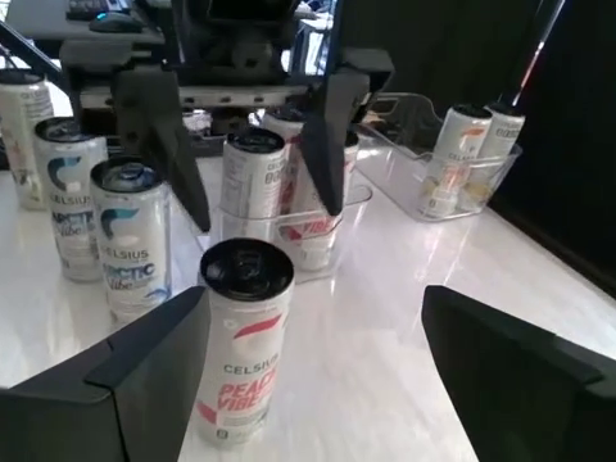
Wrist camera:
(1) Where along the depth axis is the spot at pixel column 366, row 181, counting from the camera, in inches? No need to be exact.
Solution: 28in
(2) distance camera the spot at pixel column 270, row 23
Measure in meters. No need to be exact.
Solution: 0.22m
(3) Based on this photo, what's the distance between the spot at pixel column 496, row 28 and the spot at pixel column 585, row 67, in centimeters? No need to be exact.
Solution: 22cm
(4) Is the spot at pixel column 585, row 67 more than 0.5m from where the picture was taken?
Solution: yes
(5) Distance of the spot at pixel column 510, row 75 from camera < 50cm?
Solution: no
